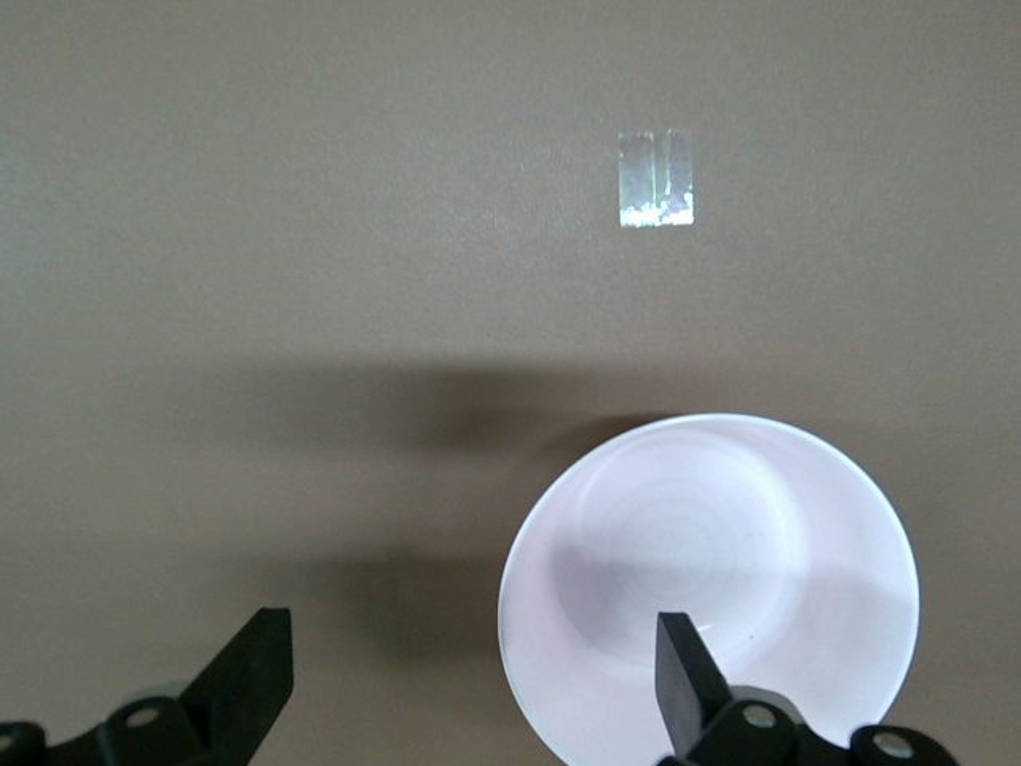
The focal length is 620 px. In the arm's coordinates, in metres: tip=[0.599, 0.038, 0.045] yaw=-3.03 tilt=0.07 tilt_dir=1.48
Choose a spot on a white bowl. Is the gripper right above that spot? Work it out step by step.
White bowl: at (736, 522)
Where the gripper would land: (488, 541)
Error right in the picture ≈ 0.086 m
Error up in the picture ≈ 0.007 m
Picture right, in the arm's axes = (cos(yaw), sin(yaw)) = (cos(-3.03), sin(-3.03)) = (-0.994, -0.111)
Picture up, in the arm's axes = (-sin(yaw), cos(yaw)) = (0.111, -0.994)
Move = error right × picture right + error up × picture up = 0.086 × (-0.994, -0.111) + 0.007 × (0.111, -0.994) = (-0.085, -0.017) m
Target = tip + move = (0.599, 0.038) + (-0.085, -0.017) = (0.514, 0.021) m
Distance to move = √((-0.085)² + (-0.017)²) = 0.087 m
Lined up (within 0.02 m)? 0.087 ≥ 0.02, so no
